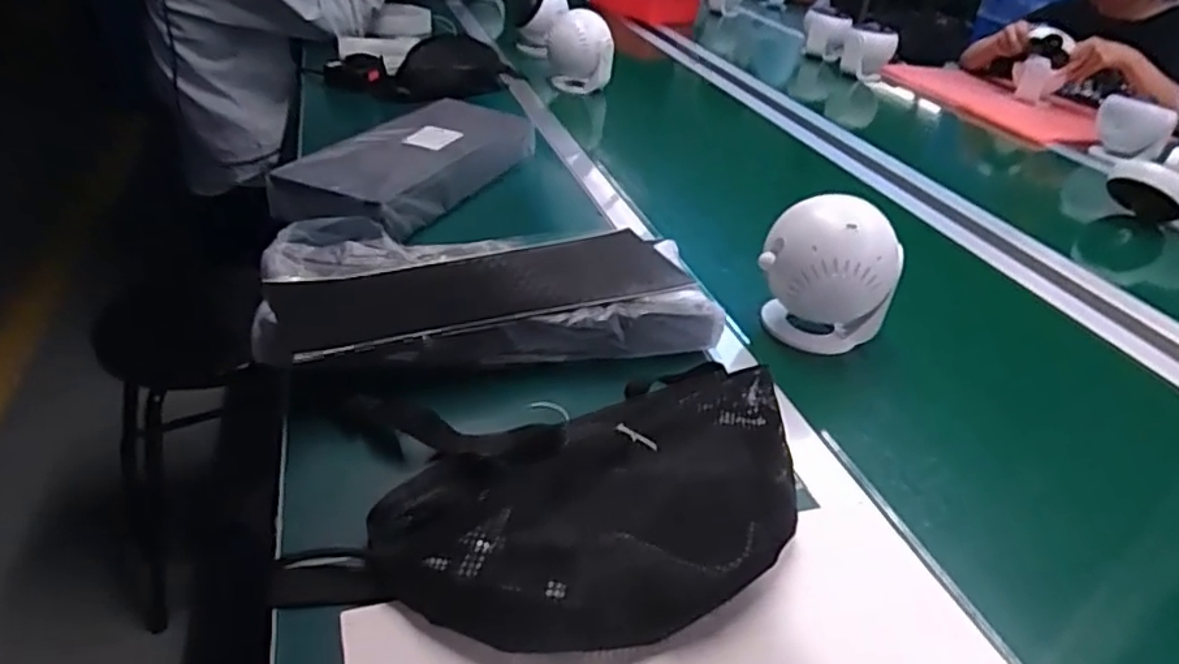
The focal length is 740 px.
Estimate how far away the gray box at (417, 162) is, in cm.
87.4
